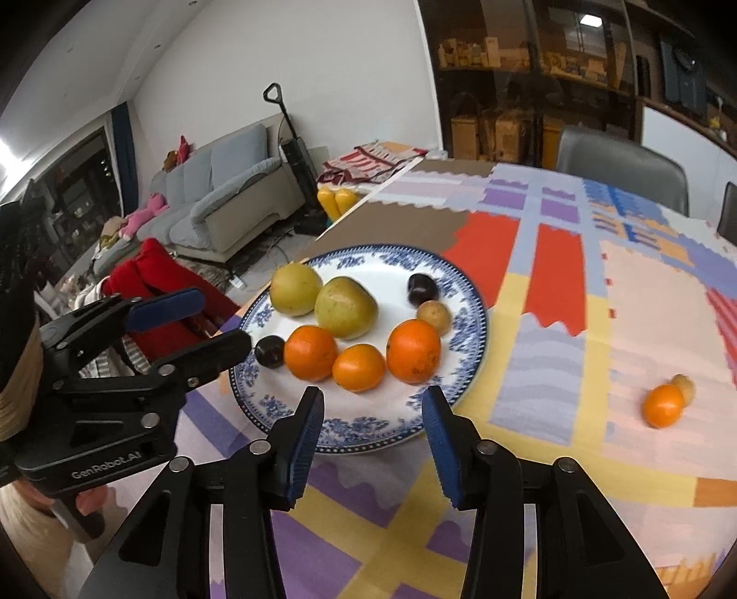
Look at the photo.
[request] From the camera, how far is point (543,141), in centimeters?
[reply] Approximately 80.4 cm.
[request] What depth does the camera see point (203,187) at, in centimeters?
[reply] 214.6 cm, roughly.
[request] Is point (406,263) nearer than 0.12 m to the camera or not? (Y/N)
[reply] N
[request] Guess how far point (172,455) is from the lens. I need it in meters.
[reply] Maybe 0.075 m.
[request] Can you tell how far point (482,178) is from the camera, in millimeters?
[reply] 434 mm, roughly.
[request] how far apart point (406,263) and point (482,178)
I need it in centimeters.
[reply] I'd say 29.7 cm.
